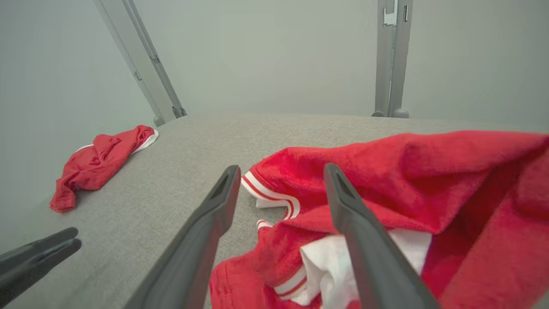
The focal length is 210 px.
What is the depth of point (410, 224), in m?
0.12
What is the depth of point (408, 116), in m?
0.61
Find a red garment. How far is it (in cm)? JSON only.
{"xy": [454, 186], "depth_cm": 11.8}
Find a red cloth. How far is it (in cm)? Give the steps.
Pixel: (96, 162)
Endpoints: (50, 206), (128, 131)
Apparent span = sqrt((128 - 50)^2 + (206 - 131)^2) = 108 px
Real span: about 21.3 cm
Depth = focal length * real span / apparent span = 210 * 21.3 / 108 = 41.4 cm
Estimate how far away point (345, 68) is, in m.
0.61
